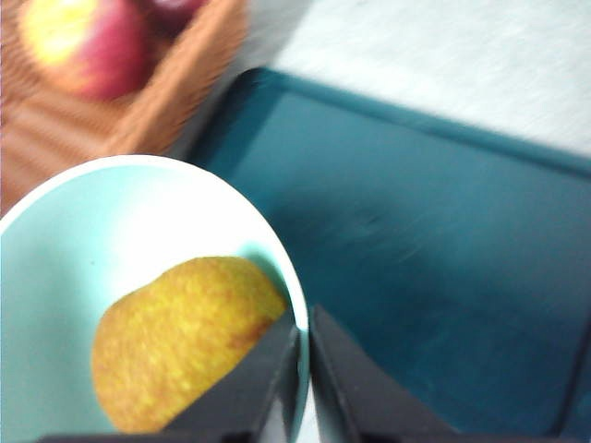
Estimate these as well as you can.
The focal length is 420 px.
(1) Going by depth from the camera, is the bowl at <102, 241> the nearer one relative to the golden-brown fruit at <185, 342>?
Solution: no
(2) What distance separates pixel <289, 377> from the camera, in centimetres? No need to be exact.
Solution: 10 cm
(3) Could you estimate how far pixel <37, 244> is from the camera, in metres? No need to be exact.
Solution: 0.13 m
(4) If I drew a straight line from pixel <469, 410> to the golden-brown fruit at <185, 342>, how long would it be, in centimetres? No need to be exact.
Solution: 15 cm
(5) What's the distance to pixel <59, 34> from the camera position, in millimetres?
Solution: 251 mm
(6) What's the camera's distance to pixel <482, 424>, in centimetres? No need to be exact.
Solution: 20 cm
